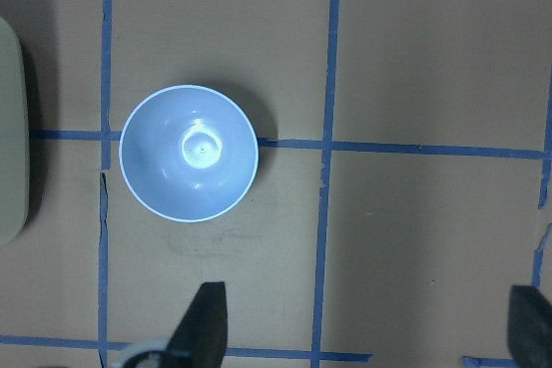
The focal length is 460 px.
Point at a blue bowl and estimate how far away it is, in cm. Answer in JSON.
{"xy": [187, 141], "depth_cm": 50.6}
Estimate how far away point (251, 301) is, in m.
0.527
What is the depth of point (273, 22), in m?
0.500
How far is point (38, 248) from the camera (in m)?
0.525
